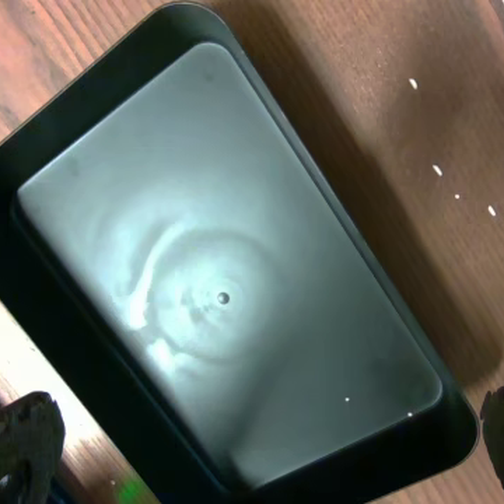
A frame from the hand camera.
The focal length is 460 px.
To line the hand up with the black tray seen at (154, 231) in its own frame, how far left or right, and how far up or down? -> Shift 2.6 inches left and 1.4 inches down.
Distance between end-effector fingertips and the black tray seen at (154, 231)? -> Something like 7.6 inches.
